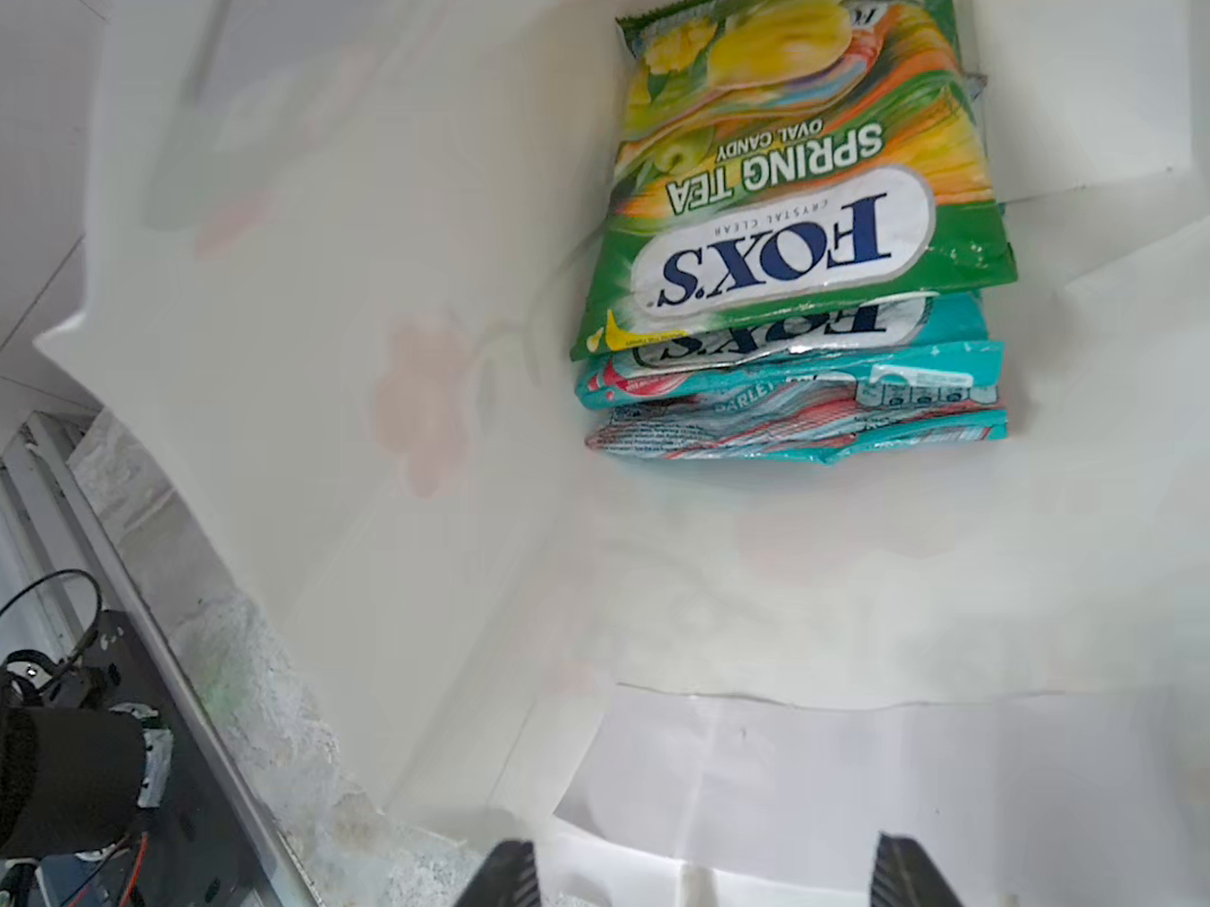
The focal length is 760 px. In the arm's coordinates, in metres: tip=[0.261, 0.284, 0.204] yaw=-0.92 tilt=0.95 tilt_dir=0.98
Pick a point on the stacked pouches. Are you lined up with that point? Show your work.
Stacked pouches: at (781, 189)
Going straight down, the gripper lands at: (837, 852)
Offset right in the picture ≈ -0.009 m
Offset up in the picture ≈ 0.179 m
Picture right, in the arm's axes = (cos(yaw), sin(yaw)) = (cos(-0.92), sin(-0.92)) = (0.606, -0.796)
Picture up, in the arm's axes = (-sin(yaw), cos(yaw)) = (0.796, 0.606)
Move = offset right * picture right + offset up * picture up = -0.009 * (0.606, -0.796) + 0.179 * (0.796, 0.606) = (0.137, 0.116) m
Goal = tip + move = (0.261, 0.284) + (0.137, 0.116) = (0.398, 0.400) m
Distance to move = sqrt(0.137^2 + 0.116^2) = 0.180 m
Lined up (within 0.02 m)? 0.180 >= 0.02, so no
